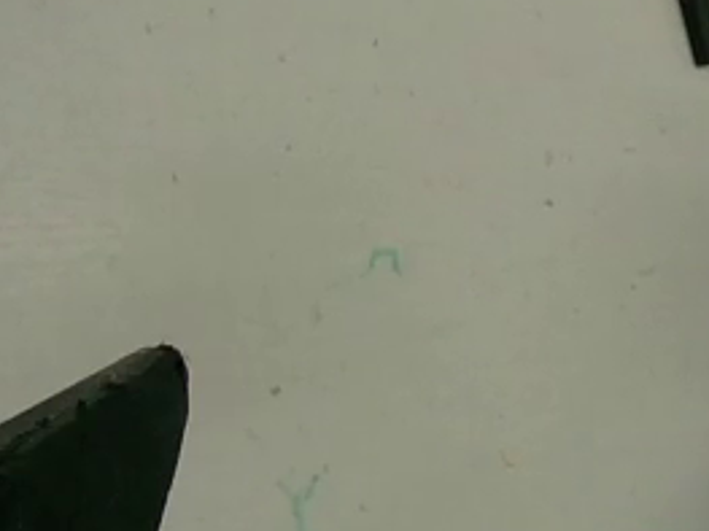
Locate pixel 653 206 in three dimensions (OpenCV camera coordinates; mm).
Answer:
(145, -28, 498)

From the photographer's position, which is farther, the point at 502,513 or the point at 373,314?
the point at 502,513

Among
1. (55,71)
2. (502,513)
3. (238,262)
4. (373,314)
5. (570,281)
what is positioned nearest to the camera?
(55,71)

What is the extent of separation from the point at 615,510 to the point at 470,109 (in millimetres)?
184

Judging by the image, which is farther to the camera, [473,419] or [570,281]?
[570,281]

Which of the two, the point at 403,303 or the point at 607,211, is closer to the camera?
the point at 403,303

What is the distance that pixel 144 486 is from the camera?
0.461 feet

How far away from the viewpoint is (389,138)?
1.294 feet

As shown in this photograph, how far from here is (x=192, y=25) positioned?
0.346 meters

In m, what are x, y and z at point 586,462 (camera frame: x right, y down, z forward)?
(0.098, 0.083, 0.442)

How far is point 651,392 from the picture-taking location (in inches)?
18.78

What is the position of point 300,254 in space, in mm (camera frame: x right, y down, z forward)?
(-17, -4, 363)

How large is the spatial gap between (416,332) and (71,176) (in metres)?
0.135

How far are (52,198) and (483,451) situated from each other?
0.604 ft

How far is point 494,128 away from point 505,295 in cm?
6.9

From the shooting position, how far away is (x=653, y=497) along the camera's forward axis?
0.469 metres

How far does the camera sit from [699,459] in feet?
1.622

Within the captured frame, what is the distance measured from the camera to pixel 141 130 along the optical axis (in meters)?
0.331

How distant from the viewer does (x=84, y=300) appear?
31.5 cm

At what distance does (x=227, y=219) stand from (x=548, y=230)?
0.157m

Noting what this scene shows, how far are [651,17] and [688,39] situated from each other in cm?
3.5

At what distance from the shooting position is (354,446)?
1.206ft

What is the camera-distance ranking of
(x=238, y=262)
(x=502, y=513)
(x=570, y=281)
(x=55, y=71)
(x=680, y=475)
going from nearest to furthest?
(x=55, y=71), (x=238, y=262), (x=502, y=513), (x=570, y=281), (x=680, y=475)
